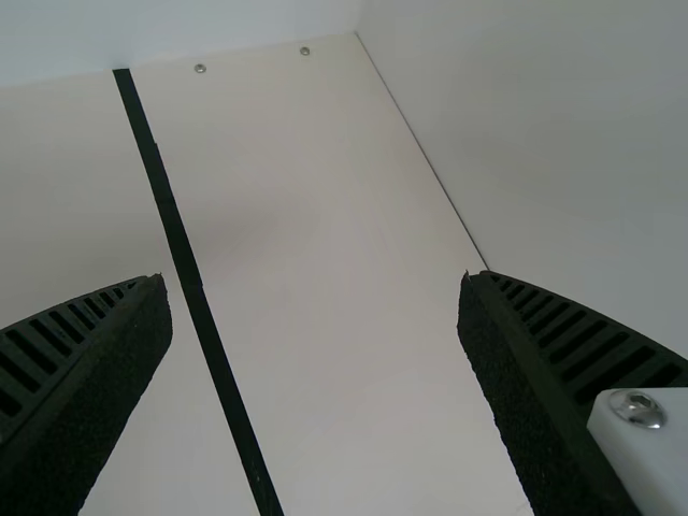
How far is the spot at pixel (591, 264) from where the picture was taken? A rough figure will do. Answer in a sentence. The spot at pixel (591, 264) has a depth from the camera of 37 centimetres.
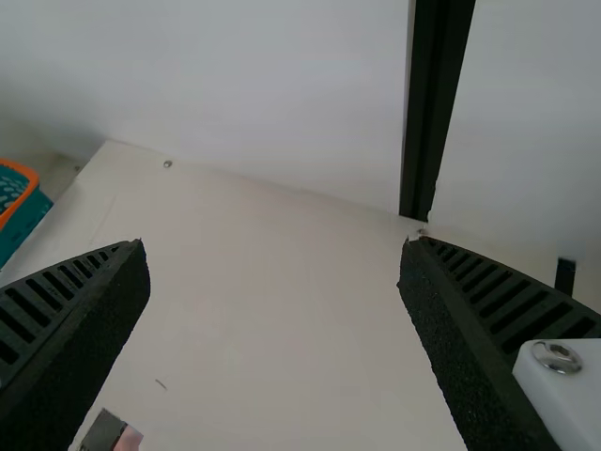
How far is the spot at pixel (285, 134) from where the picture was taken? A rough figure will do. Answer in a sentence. The spot at pixel (285, 134) has a depth from the camera of 46 centimetres.
